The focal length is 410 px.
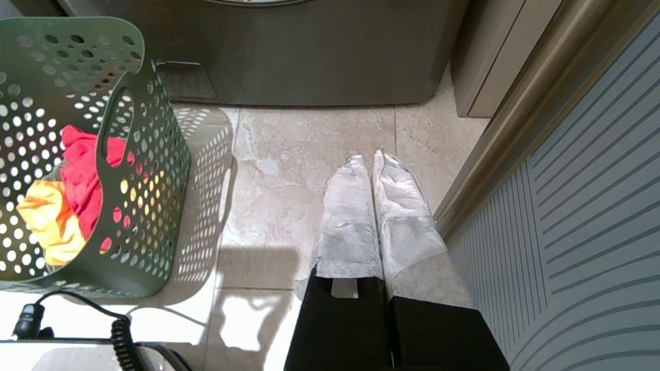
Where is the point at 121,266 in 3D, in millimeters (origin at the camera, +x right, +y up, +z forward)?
(-283, -110, 564)

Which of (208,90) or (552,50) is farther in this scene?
(208,90)

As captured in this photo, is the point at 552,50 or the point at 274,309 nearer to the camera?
the point at 552,50

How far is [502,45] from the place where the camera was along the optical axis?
0.66 metres

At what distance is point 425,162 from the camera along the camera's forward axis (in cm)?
80.7

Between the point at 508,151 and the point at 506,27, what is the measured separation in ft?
1.24

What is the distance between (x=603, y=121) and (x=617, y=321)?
0.12 metres

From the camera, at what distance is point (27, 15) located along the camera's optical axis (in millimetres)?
694

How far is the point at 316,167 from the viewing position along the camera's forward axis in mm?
811

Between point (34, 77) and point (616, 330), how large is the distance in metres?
0.82

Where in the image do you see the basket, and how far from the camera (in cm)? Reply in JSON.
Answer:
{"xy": [135, 144], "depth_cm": 55.8}

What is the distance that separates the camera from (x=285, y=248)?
0.75 metres

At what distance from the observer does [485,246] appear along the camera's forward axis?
44.9 centimetres

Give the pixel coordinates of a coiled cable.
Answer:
[122,350]

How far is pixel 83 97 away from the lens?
726 millimetres

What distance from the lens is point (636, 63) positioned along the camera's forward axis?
0.730 ft

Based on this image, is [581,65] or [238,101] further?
[238,101]

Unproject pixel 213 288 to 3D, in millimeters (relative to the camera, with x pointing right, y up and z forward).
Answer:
(-202, -179, 721)

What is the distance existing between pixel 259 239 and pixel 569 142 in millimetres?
568
